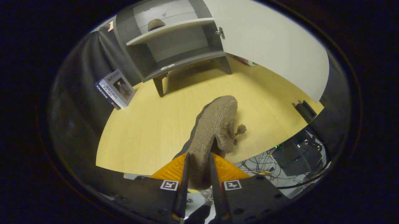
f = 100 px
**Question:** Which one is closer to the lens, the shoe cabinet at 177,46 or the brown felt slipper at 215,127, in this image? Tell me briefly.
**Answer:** That's the brown felt slipper.

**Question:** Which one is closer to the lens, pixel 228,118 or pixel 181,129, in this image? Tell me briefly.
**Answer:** That's pixel 228,118.

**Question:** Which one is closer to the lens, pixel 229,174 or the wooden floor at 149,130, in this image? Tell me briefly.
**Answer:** That's pixel 229,174.

